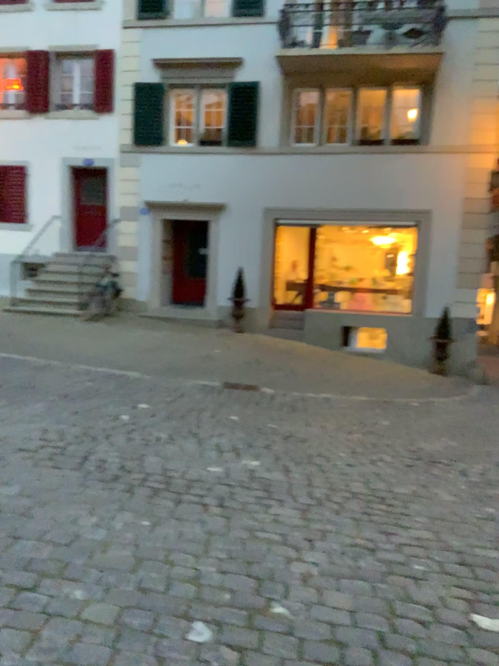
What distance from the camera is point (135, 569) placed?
2412mm

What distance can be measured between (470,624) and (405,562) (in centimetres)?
50

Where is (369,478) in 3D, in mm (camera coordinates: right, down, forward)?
(882, 1118, 4055)

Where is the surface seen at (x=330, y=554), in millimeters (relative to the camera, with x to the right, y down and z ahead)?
(410, 1147, 2787)

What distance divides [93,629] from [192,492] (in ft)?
4.67

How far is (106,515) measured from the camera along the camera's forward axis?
9.55 ft

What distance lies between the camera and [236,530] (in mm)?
2918

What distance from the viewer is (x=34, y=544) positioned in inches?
99.9

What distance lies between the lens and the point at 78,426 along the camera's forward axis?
4.48 meters

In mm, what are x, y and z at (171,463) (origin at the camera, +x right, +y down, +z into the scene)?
(-541, 965, 3898)

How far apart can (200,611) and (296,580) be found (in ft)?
1.69

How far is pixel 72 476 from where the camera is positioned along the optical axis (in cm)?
341

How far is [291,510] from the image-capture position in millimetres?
3297

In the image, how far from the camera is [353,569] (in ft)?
8.72

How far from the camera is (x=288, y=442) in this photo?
478 centimetres
